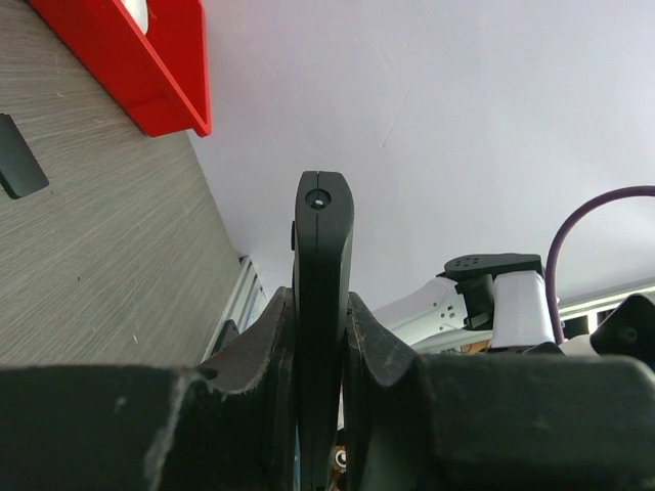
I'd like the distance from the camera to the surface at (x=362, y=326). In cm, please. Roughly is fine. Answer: Approximately 10 cm
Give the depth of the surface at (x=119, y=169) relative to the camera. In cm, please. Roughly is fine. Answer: Approximately 42 cm
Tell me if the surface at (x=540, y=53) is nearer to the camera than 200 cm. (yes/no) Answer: Yes
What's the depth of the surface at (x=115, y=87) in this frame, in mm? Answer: Approximately 428 mm
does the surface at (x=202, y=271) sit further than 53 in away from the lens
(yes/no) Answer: No
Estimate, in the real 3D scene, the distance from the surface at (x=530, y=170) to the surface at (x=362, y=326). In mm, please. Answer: Approximately 748 mm
